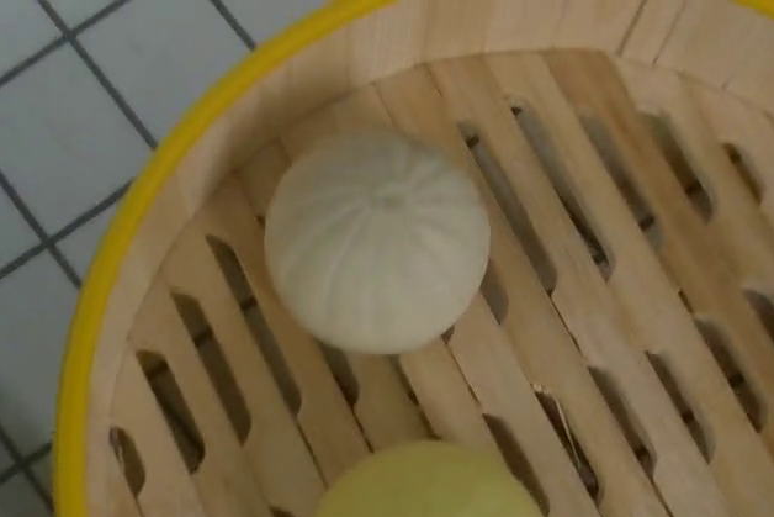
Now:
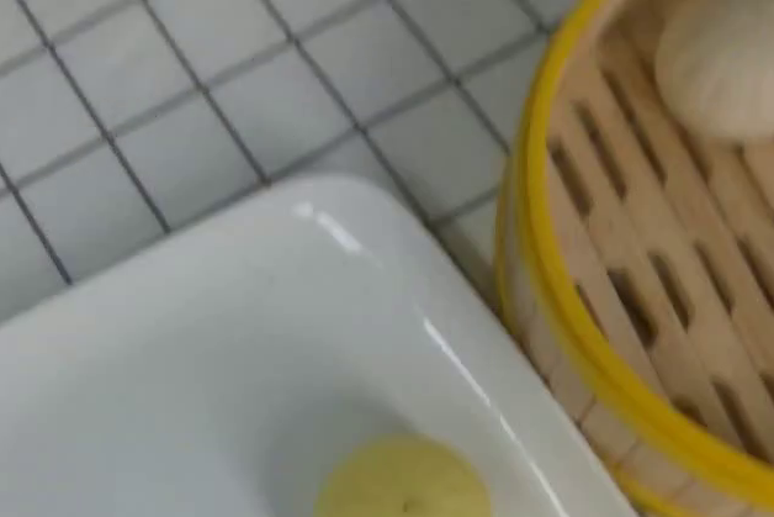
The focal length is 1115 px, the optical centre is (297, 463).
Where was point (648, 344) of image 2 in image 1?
out of view
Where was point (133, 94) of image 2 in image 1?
out of view
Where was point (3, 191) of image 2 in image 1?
out of view
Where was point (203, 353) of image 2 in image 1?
out of view
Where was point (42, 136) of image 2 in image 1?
out of view
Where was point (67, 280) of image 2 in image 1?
out of view
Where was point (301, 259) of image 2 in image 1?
out of view
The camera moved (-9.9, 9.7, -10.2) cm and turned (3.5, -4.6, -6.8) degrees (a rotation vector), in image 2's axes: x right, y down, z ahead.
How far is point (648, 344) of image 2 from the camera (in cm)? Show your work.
In image 1: out of view, so can't triangulate
Depth ≈ 35.5 cm
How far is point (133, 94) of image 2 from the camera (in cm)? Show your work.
In image 1: out of view, so can't triangulate
Depth ≈ 44.9 cm
